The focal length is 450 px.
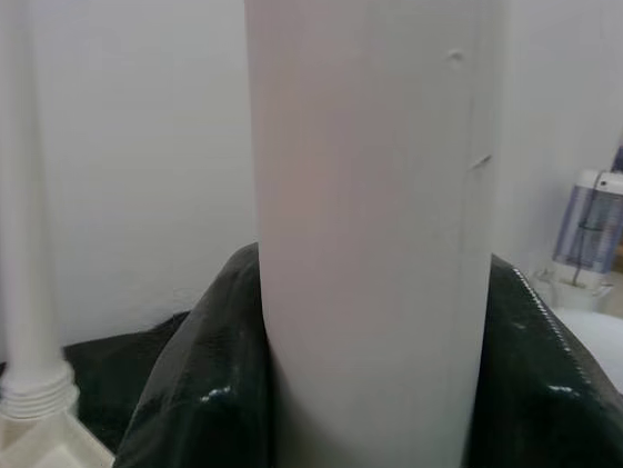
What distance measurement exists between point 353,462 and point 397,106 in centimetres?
4.9

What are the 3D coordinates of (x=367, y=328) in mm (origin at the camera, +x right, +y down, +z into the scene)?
(7, 12, 57)

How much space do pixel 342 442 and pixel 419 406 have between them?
0.040ft

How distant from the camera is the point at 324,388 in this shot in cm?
6.0

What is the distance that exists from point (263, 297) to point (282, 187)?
0.017 m

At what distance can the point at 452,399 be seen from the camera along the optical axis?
0.197 ft

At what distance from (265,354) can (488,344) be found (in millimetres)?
31

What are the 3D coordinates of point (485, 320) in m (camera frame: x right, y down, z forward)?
(0.025, 0.012, 0.063)

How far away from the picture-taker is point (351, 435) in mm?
61

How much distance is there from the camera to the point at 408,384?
0.190ft

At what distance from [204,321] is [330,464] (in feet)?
0.089

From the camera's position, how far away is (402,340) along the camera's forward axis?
0.057 meters

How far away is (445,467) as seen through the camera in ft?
0.205

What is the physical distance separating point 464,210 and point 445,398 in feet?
0.083

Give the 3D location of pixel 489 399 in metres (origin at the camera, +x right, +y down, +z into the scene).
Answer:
(0.024, 0.022, 0.060)

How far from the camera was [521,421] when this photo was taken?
5.5 centimetres

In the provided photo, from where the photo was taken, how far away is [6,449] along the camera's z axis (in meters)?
0.361

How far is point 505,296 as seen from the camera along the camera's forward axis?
0.065 meters
